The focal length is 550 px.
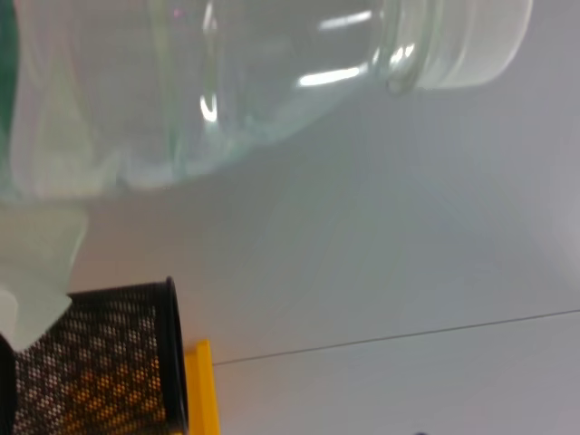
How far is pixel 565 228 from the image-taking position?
509 mm

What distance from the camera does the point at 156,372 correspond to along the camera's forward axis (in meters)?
0.257

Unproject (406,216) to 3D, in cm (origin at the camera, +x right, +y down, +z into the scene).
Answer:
(10.2, -0.3, 45.9)

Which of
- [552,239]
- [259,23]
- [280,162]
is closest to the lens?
[259,23]

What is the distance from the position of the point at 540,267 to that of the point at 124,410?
1.389 feet

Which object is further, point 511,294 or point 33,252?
point 511,294

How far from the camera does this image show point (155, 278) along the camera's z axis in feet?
1.454

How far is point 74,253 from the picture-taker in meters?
0.290

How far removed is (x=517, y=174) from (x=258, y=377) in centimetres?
30.2

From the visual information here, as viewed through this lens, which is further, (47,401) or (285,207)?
(285,207)

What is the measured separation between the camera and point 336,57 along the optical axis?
0.369m

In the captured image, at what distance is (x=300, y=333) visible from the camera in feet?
1.698

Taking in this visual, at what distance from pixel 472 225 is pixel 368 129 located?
0.480 ft

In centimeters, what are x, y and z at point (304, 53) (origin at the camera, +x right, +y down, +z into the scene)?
(1.3, -10.9, 36.3)

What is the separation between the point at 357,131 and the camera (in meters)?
0.403

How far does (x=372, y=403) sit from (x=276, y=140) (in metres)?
0.351

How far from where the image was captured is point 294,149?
0.400 m
